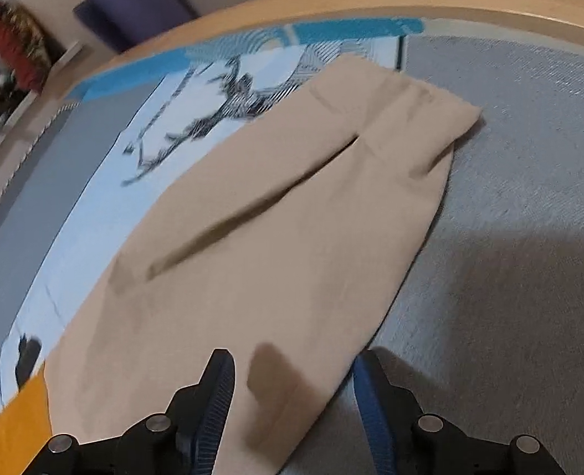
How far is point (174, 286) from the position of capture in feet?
0.545

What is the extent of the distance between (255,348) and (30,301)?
0.311 meters

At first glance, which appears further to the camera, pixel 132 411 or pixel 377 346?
pixel 132 411

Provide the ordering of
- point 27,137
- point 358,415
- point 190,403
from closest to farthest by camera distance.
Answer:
point 190,403
point 358,415
point 27,137

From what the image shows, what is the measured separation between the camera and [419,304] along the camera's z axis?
112mm

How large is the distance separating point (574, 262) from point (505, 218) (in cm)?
3.2

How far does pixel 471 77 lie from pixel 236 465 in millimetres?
210

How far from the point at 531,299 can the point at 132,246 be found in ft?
0.631

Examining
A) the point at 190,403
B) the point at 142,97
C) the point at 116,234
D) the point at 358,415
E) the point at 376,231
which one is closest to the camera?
the point at 190,403

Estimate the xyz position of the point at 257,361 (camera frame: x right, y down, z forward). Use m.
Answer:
(-0.014, 0.049, 0.128)

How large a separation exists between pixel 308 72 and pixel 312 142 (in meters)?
0.083

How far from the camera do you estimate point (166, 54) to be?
1.136 feet

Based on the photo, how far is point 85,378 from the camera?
0.167m

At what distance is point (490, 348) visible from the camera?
0.303ft

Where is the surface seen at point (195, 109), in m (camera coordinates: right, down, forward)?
(-0.083, -0.113, 0.276)

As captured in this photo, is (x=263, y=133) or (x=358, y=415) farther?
(x=263, y=133)

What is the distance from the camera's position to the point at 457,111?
5.23 inches

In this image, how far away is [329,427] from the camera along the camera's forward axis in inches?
4.26

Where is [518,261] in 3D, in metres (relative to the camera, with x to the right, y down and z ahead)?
(0.079, 0.007, 0.100)

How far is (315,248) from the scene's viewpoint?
140 millimetres

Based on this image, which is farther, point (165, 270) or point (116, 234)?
point (116, 234)

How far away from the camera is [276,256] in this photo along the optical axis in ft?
0.484

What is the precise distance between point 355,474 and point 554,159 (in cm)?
14.4
